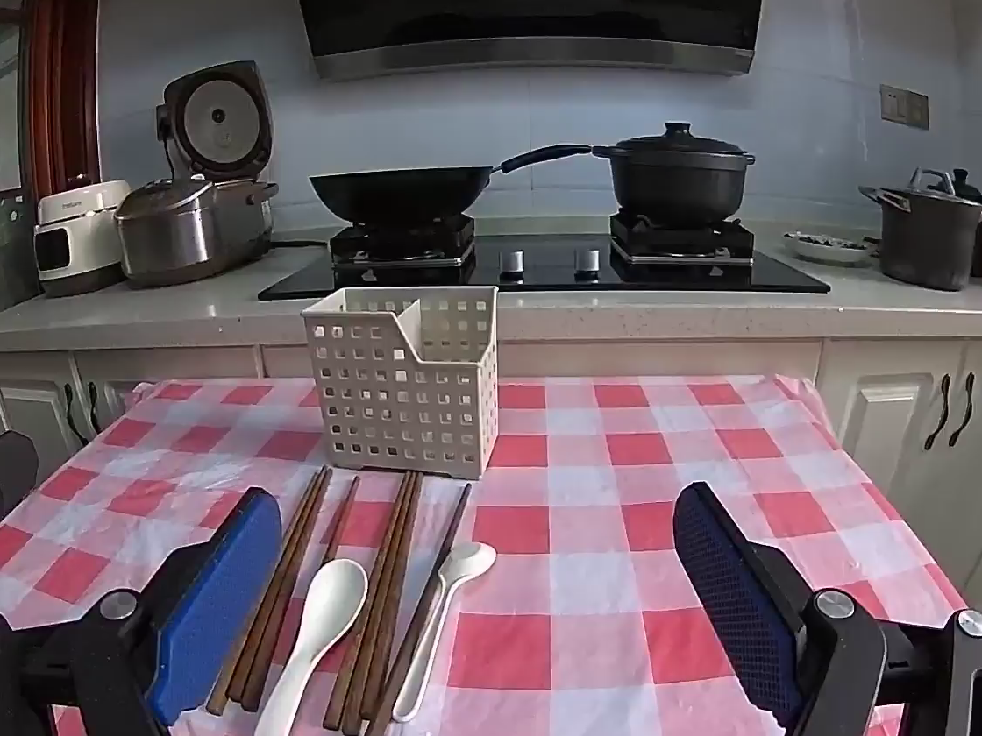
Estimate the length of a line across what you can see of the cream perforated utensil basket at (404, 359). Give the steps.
True span ≈ 16.3 cm
Edge pixels: (400, 288), (401, 469)
Span in pixels = sqrt((401 - 400)^2 + (469 - 288)^2) = 181 px
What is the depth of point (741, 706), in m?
0.219
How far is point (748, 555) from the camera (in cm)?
8.2
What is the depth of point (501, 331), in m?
0.620
